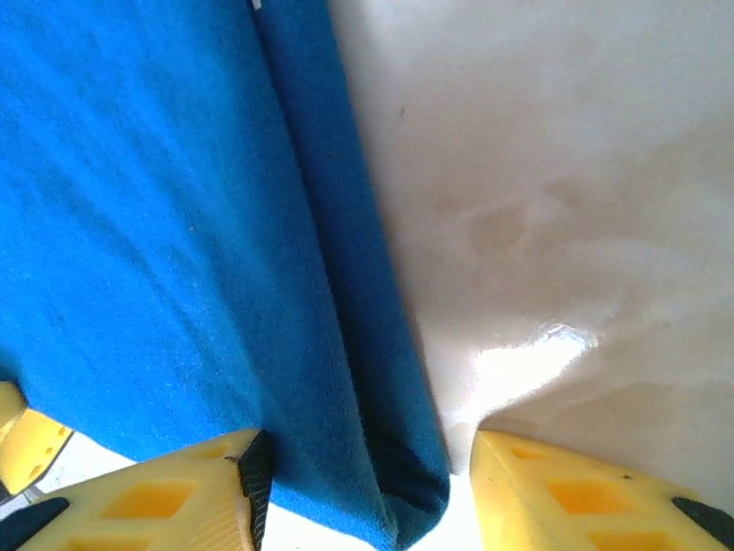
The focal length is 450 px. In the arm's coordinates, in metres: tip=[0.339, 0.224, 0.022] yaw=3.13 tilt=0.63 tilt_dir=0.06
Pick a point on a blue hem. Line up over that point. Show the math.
Blue hem: pixel (367, 379)
Spot straight below the gripper: (370, 451)
Error right in the picture ≈ -0.003 m
Error up in the picture ≈ 0.016 m
Picture right, in the arm's axes = (cos(yaw), sin(yaw)) = (cos(3.13), sin(3.13)) = (-1.000, 0.012)
Picture up, in the arm's axes = (-sin(yaw), cos(yaw)) = (-0.012, -1.000)
Move = error right × picture right + error up × picture up = -0.003 × (-1.000, 0.012) + 0.016 × (-0.012, -1.000) = (0.003, -0.016) m
Goal = tip + move = (0.339, 0.224) + (0.003, -0.016) = (0.342, 0.208) m
Length of the move = √(0.003² + (-0.016)²) = 0.016 m
Already lined up (within 0.02 m)? 0.016 < 0.02, so yes
